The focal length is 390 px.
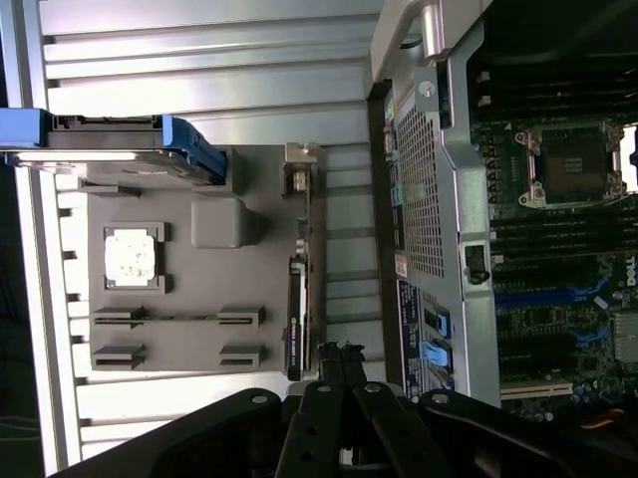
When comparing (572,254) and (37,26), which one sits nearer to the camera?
(572,254)

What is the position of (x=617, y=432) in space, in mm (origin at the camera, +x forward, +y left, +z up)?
(311, -240, -151)

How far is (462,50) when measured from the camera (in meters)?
0.211

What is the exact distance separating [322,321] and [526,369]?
0.190 metres

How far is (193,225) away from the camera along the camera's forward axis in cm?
22.1

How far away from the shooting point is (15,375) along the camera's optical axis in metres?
1.179

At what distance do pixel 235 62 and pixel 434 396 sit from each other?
1.142 ft

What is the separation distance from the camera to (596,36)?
11.97 inches

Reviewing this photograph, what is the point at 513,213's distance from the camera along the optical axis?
0.348 m

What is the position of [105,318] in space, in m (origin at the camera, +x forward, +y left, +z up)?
(0.336, 0.183, -0.064)

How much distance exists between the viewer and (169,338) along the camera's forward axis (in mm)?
360

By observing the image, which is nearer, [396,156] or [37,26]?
[396,156]

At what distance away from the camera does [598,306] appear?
35.3 cm

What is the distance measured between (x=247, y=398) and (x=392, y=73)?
0.880 feet

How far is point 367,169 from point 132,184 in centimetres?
20.4

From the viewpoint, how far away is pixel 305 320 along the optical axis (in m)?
0.289

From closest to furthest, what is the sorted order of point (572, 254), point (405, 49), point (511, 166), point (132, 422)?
point (405, 49) → point (572, 254) → point (511, 166) → point (132, 422)

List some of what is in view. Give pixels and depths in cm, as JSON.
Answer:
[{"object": "gpu", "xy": [296, 309], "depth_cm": 28.7}, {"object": "holder tray", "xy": [189, 288], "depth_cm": 36.0}]
